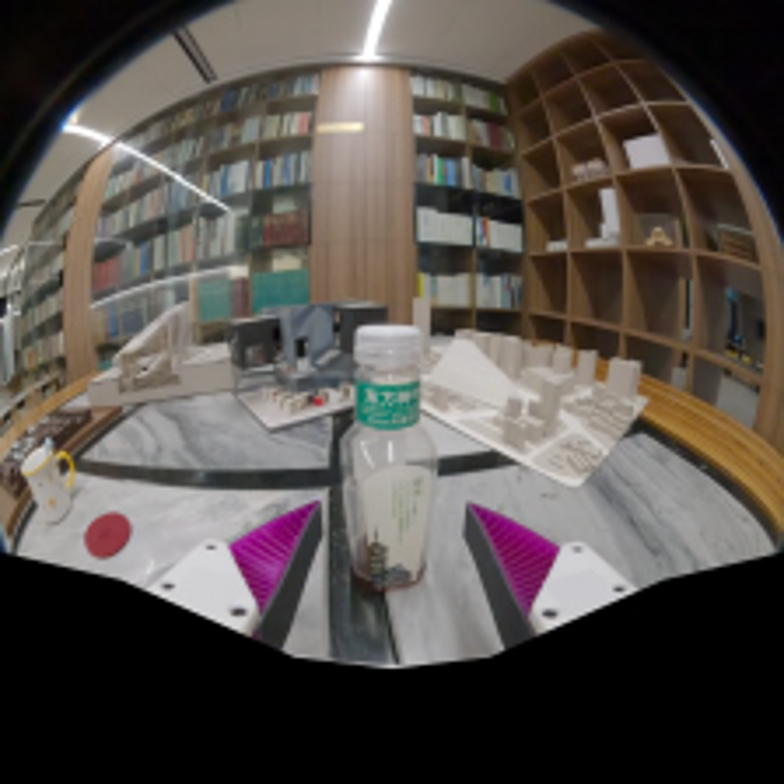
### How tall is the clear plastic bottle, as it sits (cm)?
20cm

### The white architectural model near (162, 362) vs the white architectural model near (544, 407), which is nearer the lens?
the white architectural model near (544, 407)

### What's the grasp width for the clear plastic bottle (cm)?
6cm

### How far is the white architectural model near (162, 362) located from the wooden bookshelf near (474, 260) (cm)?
218cm

